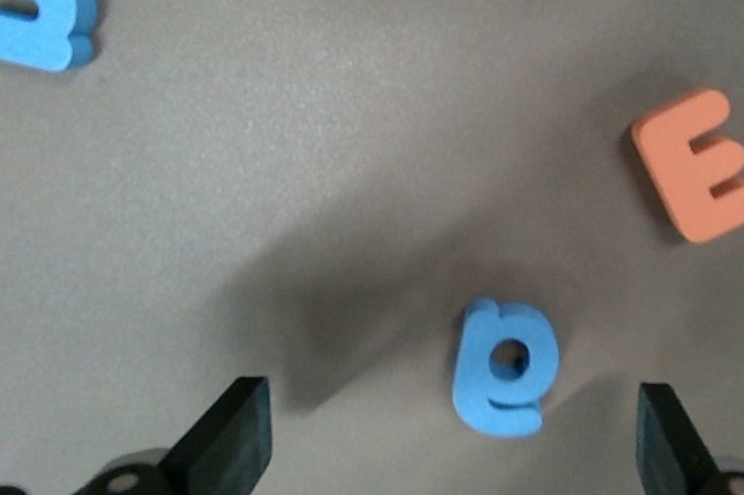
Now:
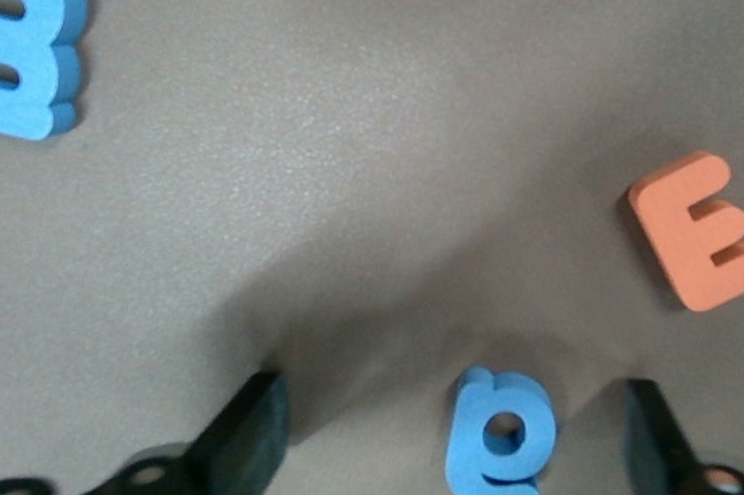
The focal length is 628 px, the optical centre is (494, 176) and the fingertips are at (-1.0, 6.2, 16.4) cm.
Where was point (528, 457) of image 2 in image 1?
[532, 382]
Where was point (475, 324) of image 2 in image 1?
[481, 257]
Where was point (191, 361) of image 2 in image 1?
[204, 312]
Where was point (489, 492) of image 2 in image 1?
[495, 416]
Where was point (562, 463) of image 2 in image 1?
[564, 389]
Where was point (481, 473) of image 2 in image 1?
[487, 398]
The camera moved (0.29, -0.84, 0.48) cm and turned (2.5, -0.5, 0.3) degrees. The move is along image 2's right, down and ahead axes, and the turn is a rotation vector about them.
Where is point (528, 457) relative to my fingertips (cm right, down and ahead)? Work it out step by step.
Match in image 1: (532, 382)
Lens distortion: small
Corrected for the turn = (532, 382) rotated by (-2.5, 0.5, -0.3) degrees = (539, 413)
Disparity in y = 413 - 457 = -44 px
Pixels from centre = 413 - 176 = 237 px
Depth = (focal length * move down - pixels from centre * move ahead) / disparity = (628 * (-0.84) - 237 * 0.48) / (-44) = (-527.52 - 113.76) / (-44) = -641.28 / (-44) = 14.6 cm
Right of the camera = (x - centre x) * depth / focal length = (528 - 494) * 14.6 / 628 = 0.8 cm
Down from the camera = (y - centre y) * depth / focal length = (457 - 176) * 14.6 / 628 = 6.5 cm
Offset = (right, down, depth) - fingertips = (0.8, 6.5, 14.6) - (-1.0, 6.2, 16.4) = (1.8, 0.3, -1.8) cm
Between the fingers? yes
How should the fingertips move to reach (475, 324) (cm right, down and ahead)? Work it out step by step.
Match in image 1: (481, 257)
Lens distortion: small
Corrected for the turn = (481, 257) rotated by (-2.5, 0.5, -0.3) degrees = (487, 285)
Disparity in y = 285 - 324 = -39 px
Pixels from centre = 285 - 176 = 109 px
Depth = (focal length * move down - pixels from centre * move ahead) / disparity = (628 * (-0.84) - 109 * 0.48) / (-39) = (-527.52 - 52.32) / (-39) = -579.84 / (-39) = 14.9 cm
Right of the camera = (x - centre x) * depth / focal length = (475 - 494) * 14.9 / 628 = -0.5 cm
Down from the camera = (y - centre y) * depth / focal length = (324 - 176) * 14.9 / 628 = 3.5 cm
Offset = (right, down, depth) - fingertips = (-0.5, 3.5, 14.9) - (-1.0, 6.2, 16.4) = (0.5, -2.7, -1.5) cm
Between the fingers? no
